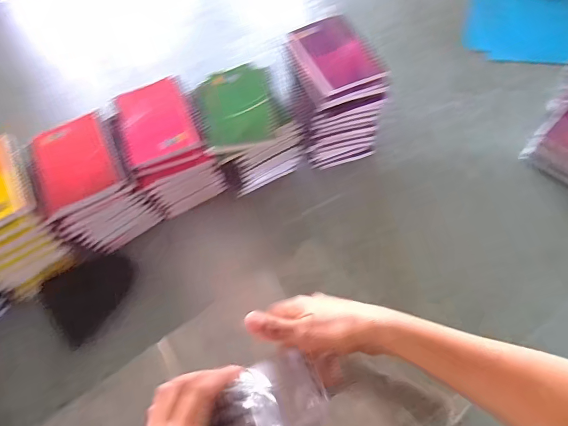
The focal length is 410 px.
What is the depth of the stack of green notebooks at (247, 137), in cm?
55.6
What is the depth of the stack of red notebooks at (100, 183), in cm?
53.7
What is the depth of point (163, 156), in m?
0.508
